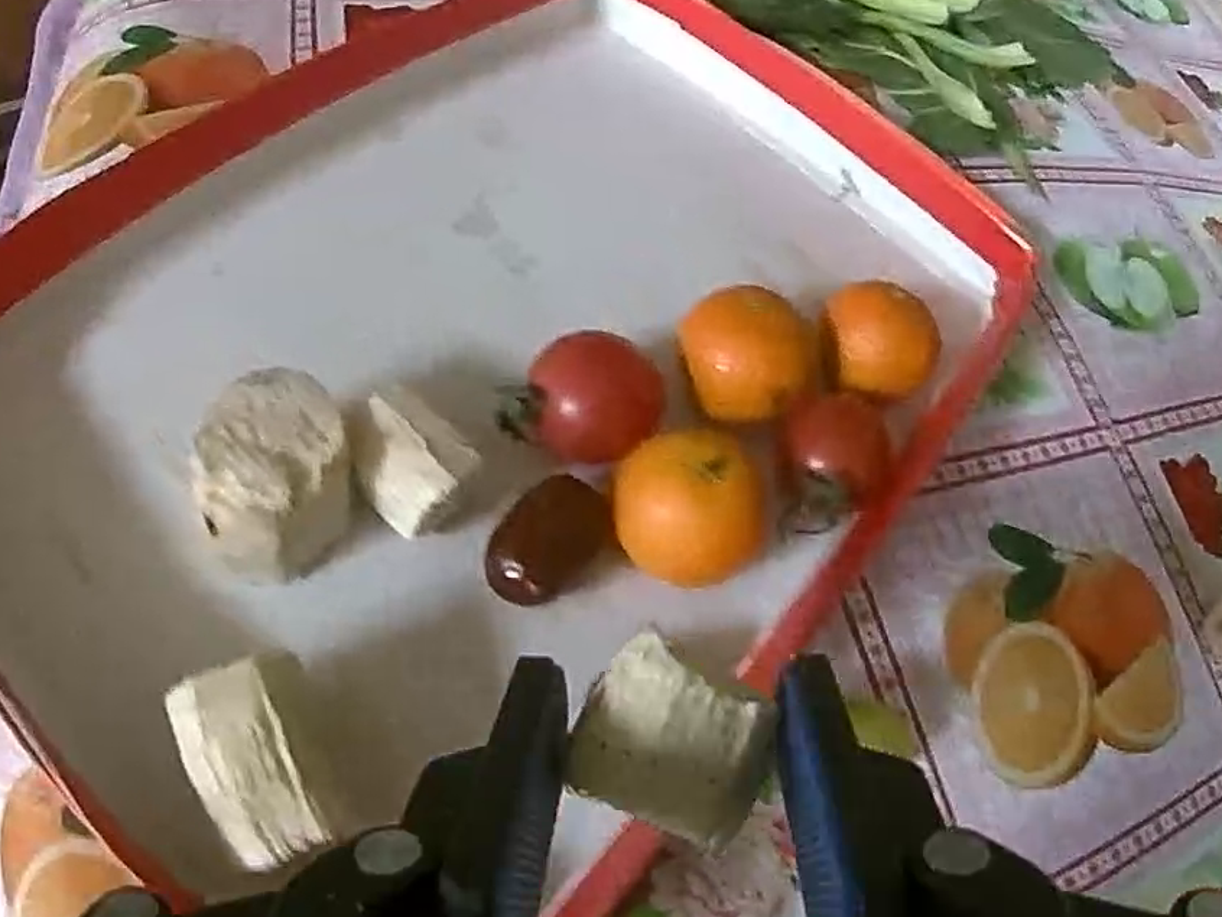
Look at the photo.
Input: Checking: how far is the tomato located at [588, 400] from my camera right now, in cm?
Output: 19.7 centimeters
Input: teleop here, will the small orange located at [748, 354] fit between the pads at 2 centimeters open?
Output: no
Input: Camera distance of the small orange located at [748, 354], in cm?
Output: 21.3 centimeters
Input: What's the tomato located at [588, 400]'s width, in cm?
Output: 3.2 centimeters
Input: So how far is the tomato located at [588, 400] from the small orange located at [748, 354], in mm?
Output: 42 millimeters
